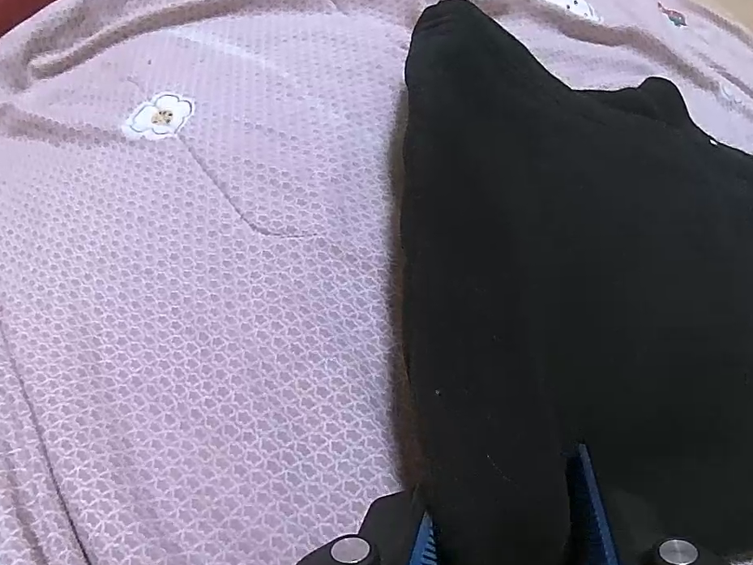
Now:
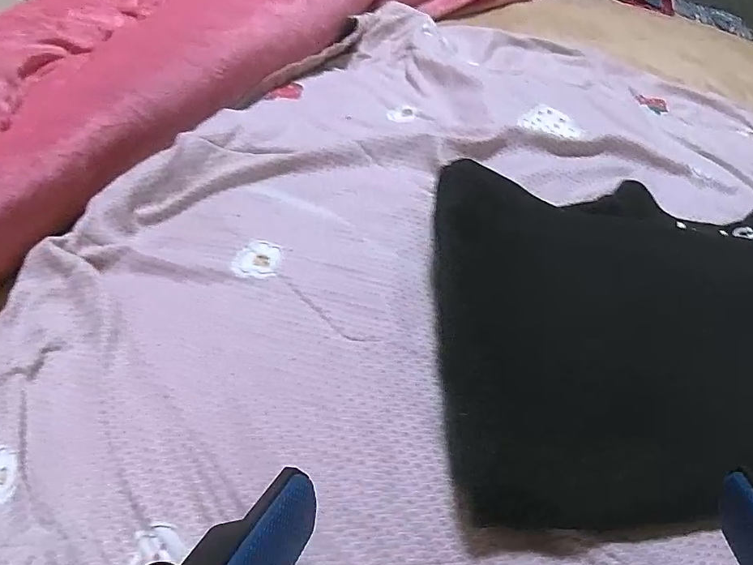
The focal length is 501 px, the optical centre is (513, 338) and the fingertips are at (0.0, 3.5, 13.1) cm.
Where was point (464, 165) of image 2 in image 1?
[464, 7]
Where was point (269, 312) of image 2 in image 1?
[157, 186]
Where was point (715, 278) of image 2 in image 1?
[746, 218]
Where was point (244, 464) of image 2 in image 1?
[77, 427]
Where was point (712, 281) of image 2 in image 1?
[742, 221]
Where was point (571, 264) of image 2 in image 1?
[589, 159]
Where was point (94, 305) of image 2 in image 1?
out of view
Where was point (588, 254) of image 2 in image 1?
[611, 151]
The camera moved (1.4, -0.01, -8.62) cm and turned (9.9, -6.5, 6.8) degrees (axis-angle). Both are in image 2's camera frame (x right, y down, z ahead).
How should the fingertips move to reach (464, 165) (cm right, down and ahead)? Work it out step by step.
Same point in image 1: (464, 7)
Lens distortion: too large to triangulate
Estimated depth ~ 29.1 cm
Right of the camera ~ -3.0 cm
Down from the camera ~ -10.5 cm
From the fingertips = (right, down, depth) - fingertips = (-3.0, -10.5, 29.1) - (0.0, 3.5, 13.1) = (-3.0, -14.0, 16.0) cm
Between the fingers? no
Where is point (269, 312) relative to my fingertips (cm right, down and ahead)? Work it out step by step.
Same point in image 1: (157, 186)
Lens distortion: too large to triangulate
Estimated depth ~ 25.3 cm
Right of the camera ~ -13.5 cm
Down from the camera ~ -1.4 cm
From the fingertips = (right, down, depth) - fingertips = (-13.5, -1.4, 25.3) - (0.0, 3.5, 13.1) = (-13.5, -4.9, 12.2) cm
Between the fingers? no
